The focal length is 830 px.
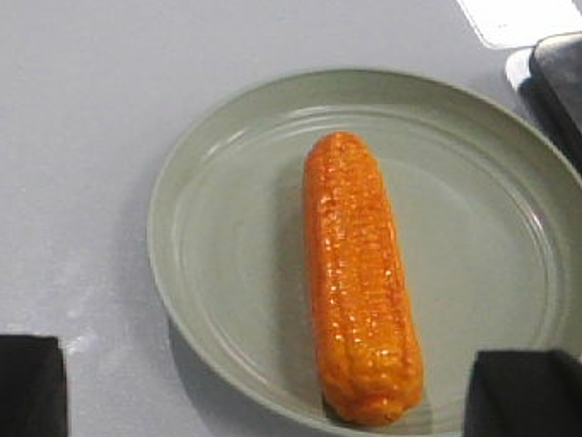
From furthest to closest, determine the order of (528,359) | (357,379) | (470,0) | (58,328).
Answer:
(470,0) → (58,328) → (357,379) → (528,359)

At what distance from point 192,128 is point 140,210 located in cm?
4.6

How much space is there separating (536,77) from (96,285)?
0.235 m

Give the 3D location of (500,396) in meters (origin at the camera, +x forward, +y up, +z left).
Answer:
(0.100, -0.021, -0.025)

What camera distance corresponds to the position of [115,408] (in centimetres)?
32.9

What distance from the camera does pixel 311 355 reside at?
341 mm

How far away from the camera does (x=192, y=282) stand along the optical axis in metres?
0.354

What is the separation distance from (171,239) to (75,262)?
0.047 metres

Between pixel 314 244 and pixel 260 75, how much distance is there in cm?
14.4

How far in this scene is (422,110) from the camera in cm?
42.2

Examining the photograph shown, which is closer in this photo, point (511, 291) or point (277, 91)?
point (511, 291)

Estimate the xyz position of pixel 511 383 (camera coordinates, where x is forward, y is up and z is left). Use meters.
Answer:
(0.102, -0.020, -0.027)

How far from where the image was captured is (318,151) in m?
0.373

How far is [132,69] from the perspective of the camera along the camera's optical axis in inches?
17.70

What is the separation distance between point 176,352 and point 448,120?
0.587ft

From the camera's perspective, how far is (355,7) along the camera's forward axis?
0.495 meters

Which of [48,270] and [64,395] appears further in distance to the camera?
[48,270]

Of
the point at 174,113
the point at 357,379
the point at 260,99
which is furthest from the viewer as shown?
the point at 174,113

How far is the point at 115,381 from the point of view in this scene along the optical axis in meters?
0.336

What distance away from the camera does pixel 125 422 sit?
1.070 ft

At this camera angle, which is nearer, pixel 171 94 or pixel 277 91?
pixel 277 91

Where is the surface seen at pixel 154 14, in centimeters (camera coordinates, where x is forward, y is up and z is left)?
(48.0, 11.8, 7.9)

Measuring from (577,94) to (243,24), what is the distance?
0.617 feet
